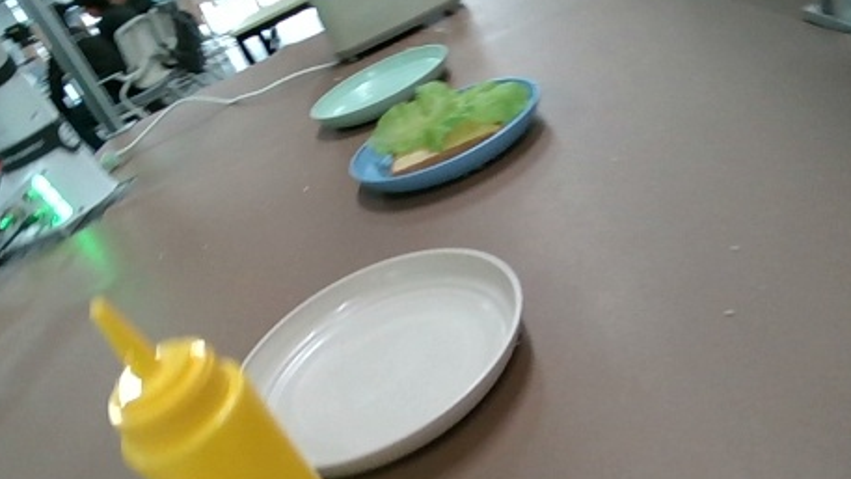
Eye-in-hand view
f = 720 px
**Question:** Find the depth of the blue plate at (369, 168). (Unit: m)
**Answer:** Estimated at 0.716 meters.

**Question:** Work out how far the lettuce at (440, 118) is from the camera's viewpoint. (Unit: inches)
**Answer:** Looks like 27.4 inches.

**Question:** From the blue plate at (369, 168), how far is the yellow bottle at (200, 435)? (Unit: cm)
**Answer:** It's about 52.8 centimeters.

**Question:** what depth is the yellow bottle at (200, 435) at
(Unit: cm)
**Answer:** 22.3 centimeters or so.

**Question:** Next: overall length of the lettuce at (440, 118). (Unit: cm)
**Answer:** Around 15.3 centimeters long.

